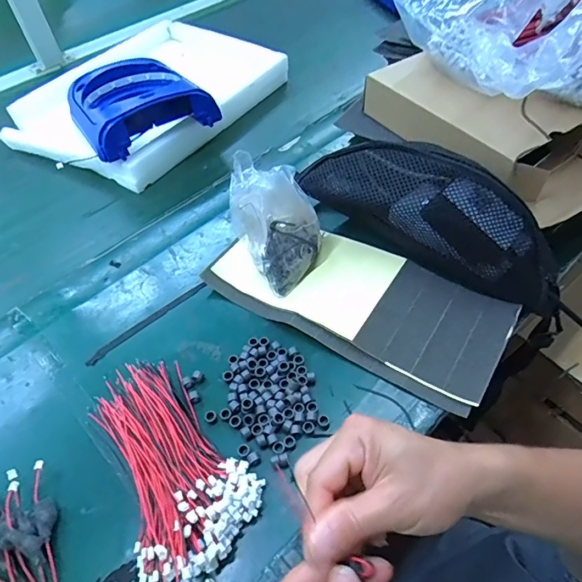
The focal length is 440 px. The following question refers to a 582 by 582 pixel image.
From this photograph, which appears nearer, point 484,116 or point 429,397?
point 429,397

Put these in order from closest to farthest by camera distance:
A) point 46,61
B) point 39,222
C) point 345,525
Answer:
point 345,525, point 39,222, point 46,61

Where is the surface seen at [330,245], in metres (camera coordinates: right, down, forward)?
(0.046, -0.052, 0.503)

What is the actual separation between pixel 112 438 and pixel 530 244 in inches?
16.32

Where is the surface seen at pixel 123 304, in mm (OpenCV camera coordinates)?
(-181, 15, 475)

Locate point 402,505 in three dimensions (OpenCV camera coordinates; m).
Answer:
(0.062, 0.119, 0.245)

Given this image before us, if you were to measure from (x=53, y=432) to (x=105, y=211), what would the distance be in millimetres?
308

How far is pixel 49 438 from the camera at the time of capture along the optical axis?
38.7 cm

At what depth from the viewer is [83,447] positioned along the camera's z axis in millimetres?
381

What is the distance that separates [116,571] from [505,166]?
1.611ft

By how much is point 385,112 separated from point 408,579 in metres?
0.511

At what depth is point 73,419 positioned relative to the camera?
1.302 ft

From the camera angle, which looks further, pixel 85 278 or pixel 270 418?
pixel 85 278

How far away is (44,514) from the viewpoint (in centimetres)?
33.9

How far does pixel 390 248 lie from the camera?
47.8 cm

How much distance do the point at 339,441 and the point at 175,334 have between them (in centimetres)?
23.7

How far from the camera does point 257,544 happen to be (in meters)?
0.326

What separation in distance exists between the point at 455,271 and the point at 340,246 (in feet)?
0.417

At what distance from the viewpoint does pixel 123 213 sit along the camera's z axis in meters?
0.587

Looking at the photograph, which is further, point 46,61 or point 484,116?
point 46,61

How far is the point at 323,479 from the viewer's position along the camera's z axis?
0.254 m

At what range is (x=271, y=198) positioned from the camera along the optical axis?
1.421ft

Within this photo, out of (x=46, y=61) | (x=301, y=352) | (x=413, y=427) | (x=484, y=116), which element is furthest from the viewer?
(x=46, y=61)
